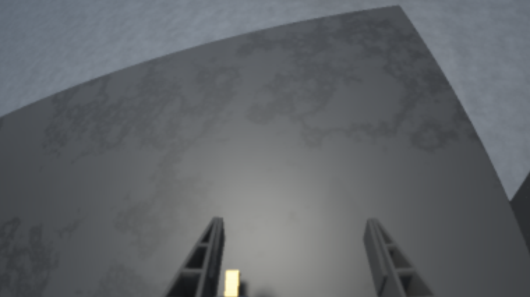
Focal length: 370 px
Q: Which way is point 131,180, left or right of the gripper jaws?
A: left
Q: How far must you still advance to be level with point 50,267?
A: 2.6 cm
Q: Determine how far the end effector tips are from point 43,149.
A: 26.4 cm
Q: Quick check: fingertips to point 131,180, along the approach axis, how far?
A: 8.3 cm
